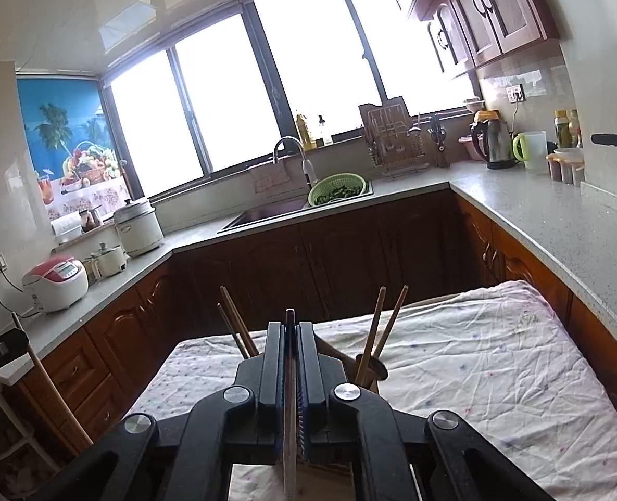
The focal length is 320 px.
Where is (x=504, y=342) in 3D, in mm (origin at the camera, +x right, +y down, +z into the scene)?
(310, 144, 422)

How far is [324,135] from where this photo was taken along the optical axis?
6.083 feet

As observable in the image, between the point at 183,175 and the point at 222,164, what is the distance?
34.1 centimetres

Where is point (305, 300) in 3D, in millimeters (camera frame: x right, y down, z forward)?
(-14, 253, 1597)

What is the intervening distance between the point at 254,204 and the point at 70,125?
4.871ft

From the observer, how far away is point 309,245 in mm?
1480

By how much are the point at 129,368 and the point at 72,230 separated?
3.152 ft

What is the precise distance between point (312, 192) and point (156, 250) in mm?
954

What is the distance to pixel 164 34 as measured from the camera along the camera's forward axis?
181.7 centimetres

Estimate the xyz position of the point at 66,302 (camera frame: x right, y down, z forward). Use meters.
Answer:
(-1.025, 0.228, 1.073)

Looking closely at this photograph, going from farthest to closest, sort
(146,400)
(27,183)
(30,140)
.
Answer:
(30,140), (27,183), (146,400)

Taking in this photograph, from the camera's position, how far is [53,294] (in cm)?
102.5

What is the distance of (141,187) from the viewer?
91.69 inches

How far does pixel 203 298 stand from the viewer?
1.689 meters

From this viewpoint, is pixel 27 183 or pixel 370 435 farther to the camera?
pixel 27 183

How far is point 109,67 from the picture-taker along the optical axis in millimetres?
1939

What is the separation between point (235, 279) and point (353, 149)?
994mm

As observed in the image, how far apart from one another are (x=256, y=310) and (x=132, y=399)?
79.3 cm

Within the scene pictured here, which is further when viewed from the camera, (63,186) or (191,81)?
(191,81)

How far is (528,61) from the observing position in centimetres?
100.3

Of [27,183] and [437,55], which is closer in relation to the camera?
[27,183]

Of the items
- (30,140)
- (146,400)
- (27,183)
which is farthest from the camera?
(30,140)

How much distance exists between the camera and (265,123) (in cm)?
204.2
